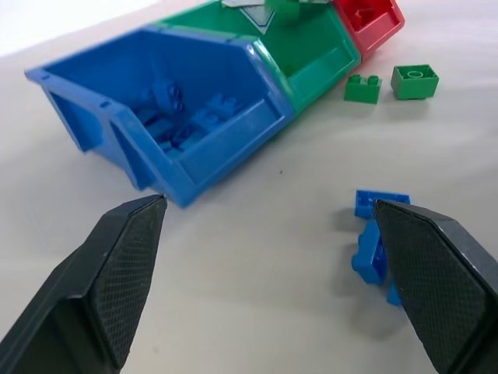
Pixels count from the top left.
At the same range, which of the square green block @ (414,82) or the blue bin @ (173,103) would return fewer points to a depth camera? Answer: The square green block
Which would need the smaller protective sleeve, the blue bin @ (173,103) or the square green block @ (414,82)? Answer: The square green block
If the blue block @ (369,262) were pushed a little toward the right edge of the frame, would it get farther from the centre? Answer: Yes
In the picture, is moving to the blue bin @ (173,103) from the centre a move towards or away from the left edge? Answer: Towards
